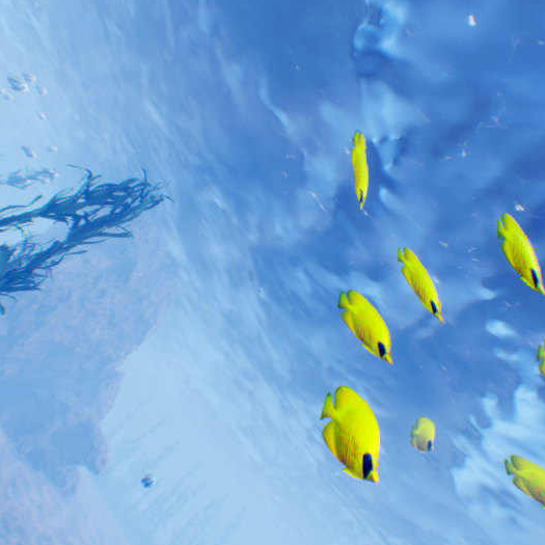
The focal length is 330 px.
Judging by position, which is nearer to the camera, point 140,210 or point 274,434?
point 140,210

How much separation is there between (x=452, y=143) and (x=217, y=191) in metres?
11.0

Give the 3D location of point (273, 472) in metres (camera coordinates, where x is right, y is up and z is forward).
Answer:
(0.17, -21.82, 37.10)

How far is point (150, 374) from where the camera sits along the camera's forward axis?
67.8m

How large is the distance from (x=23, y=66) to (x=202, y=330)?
26307 mm

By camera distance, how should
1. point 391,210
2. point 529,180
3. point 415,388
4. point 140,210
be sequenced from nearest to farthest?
point 529,180, point 140,210, point 391,210, point 415,388

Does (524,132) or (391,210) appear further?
(391,210)

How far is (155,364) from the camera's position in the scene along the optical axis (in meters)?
57.2

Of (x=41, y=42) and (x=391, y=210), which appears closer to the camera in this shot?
(x=391, y=210)

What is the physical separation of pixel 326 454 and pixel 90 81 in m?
28.5

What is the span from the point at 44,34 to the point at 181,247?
630 inches

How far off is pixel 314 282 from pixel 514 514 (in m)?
11.9

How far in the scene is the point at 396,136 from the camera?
28.5 feet

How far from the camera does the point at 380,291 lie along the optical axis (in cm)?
1200

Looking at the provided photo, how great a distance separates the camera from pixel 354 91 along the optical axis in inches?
349

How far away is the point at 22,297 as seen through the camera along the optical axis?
60.3ft

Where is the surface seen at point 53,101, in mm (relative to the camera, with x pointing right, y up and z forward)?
(-17325, 13623, 26366)

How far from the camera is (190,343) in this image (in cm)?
3413

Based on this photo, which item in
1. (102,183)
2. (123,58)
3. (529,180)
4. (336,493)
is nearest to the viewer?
(529,180)

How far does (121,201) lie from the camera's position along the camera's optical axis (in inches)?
326

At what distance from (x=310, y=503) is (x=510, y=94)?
121 ft

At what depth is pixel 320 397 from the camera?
1977cm

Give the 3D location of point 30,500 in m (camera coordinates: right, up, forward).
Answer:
(-9.93, -9.37, 14.29)
